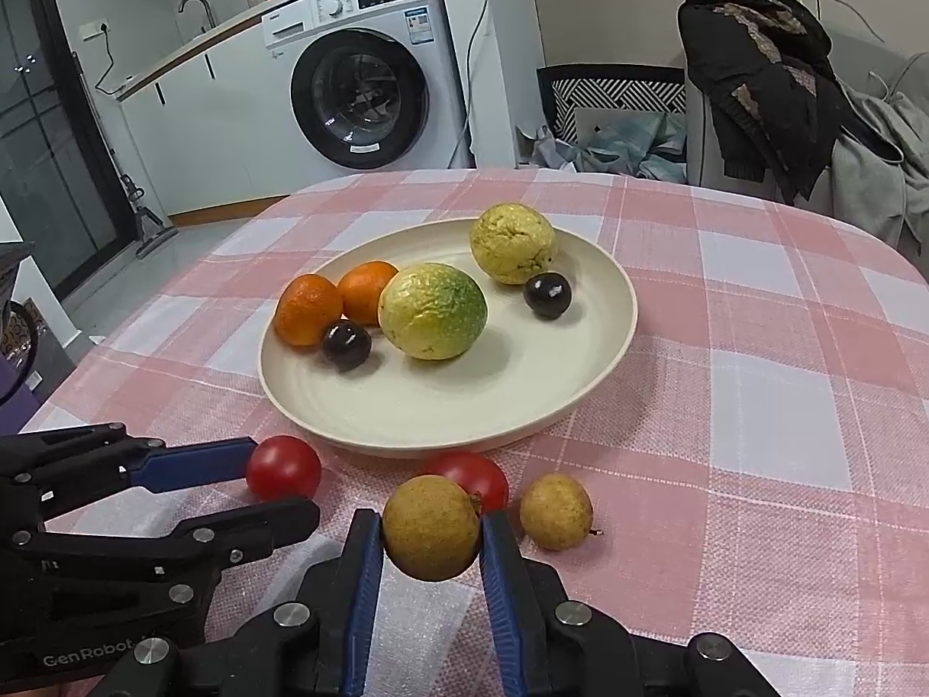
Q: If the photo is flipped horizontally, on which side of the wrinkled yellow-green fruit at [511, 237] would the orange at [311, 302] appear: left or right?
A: Right.
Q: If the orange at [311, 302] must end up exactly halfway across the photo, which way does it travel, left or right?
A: Right.
